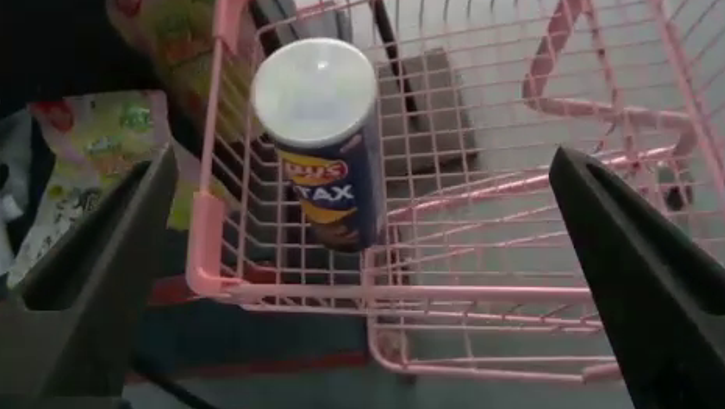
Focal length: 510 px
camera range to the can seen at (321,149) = 27.7 cm
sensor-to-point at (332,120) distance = 27.1 cm
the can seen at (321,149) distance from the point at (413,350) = 76.9 cm
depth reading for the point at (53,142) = 51.5 cm
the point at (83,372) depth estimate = 7.3 cm
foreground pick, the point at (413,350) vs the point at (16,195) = The point at (16,195)
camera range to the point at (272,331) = 94.3 cm
